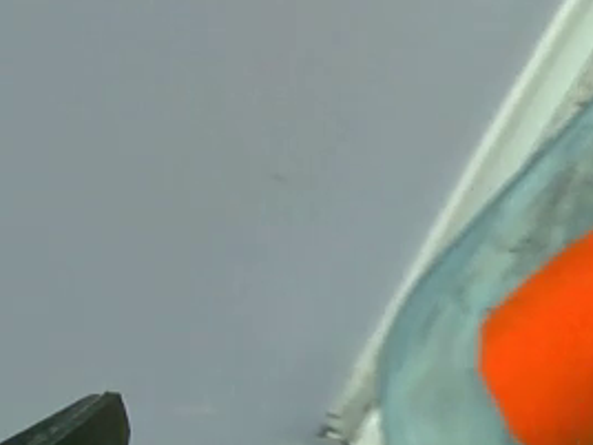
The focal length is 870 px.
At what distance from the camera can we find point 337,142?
0.491 metres

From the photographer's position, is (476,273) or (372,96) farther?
(476,273)

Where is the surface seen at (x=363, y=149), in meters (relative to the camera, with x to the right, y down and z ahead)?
(0.040, -0.041, 0.502)

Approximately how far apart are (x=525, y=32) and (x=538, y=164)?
0.259ft

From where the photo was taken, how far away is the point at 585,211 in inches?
18.37

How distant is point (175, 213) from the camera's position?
0.467 m

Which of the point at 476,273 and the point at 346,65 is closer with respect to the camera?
the point at 346,65

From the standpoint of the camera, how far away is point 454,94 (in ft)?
1.673

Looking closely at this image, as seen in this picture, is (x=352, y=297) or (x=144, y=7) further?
(x=352, y=297)

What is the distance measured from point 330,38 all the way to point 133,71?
10.1 cm

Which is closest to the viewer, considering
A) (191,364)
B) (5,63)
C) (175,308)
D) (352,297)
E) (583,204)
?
(5,63)

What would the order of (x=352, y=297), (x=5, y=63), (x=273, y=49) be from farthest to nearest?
(x=352, y=297) → (x=273, y=49) → (x=5, y=63)

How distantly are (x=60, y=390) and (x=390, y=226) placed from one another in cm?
22.0

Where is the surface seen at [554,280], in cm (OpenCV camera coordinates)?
(12.4, 2.7, 40.6)

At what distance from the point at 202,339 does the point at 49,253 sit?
0.123 metres

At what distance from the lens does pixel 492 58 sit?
1.662 ft

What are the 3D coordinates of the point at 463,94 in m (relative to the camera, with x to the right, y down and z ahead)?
(0.099, -0.076, 0.514)

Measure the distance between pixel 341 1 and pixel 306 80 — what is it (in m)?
0.044

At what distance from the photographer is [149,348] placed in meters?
0.518

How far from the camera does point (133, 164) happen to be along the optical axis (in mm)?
438

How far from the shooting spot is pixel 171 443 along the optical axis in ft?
1.899

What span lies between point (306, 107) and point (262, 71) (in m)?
0.036

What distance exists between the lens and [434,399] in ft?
1.777
